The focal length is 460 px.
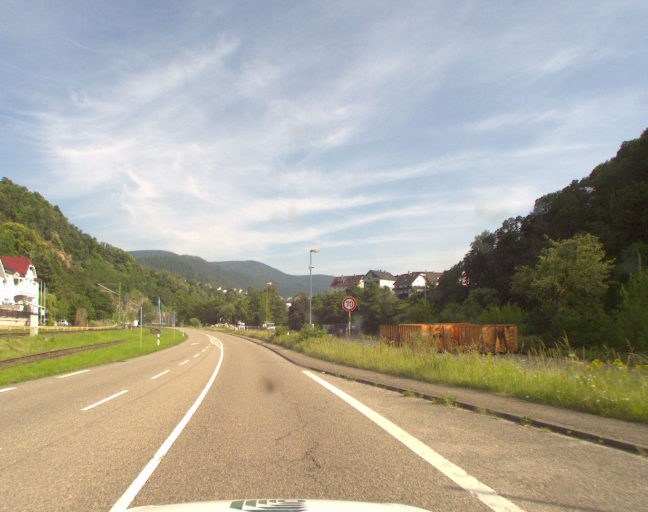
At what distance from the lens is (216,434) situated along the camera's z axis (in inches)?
258

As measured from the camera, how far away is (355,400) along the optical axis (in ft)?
32.4

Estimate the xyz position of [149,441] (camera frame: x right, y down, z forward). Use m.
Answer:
(-2.50, 2.59, 6.02)

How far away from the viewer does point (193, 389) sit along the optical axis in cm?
1198

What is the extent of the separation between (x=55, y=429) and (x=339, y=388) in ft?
23.3

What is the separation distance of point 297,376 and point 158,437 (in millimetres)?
9201

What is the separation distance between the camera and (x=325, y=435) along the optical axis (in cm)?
647

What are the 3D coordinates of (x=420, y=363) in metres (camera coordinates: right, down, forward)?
(2.64, 2.99, 13.11)

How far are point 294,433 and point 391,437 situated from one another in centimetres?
142

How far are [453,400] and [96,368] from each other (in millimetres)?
16703

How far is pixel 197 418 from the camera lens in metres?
7.86

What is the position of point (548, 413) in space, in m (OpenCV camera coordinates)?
(3.66, 2.59, 7.92)

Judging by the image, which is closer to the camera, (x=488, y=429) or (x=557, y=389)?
(x=488, y=429)

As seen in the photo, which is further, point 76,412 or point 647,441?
point 76,412

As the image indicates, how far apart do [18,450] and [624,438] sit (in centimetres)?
799

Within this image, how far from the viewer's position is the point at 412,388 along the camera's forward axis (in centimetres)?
1117

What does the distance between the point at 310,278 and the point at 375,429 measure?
32.8 meters

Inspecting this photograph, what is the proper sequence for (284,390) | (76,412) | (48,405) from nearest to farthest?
(76,412) < (48,405) < (284,390)

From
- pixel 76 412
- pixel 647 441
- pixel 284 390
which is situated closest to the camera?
pixel 647 441

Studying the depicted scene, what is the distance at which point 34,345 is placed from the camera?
29.3 meters

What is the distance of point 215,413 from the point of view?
8331mm

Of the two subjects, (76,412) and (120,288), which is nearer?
(76,412)

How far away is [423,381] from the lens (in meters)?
12.4
